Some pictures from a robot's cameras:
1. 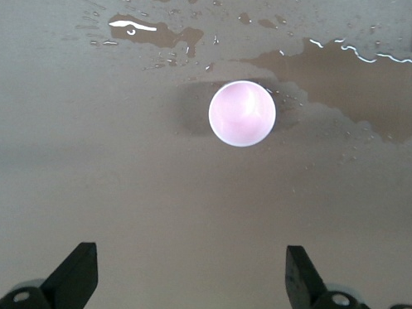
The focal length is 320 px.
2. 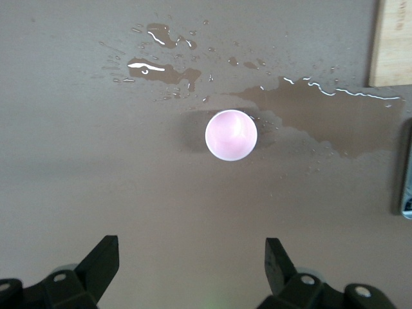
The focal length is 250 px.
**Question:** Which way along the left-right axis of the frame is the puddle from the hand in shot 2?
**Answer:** right

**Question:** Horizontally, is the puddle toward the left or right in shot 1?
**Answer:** right

